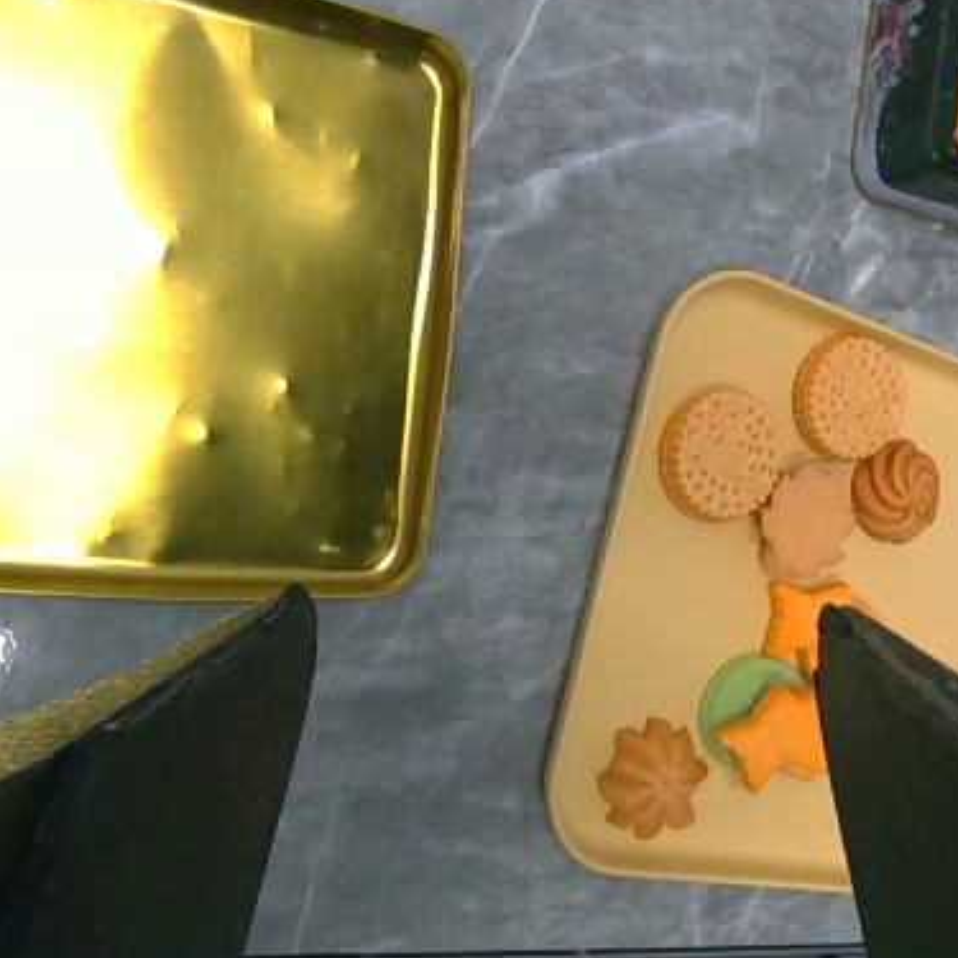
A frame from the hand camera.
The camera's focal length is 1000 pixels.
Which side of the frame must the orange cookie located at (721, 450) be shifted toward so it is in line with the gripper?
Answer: left
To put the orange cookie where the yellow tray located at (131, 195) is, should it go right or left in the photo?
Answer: left
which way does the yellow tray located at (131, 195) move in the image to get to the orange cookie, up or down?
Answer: down
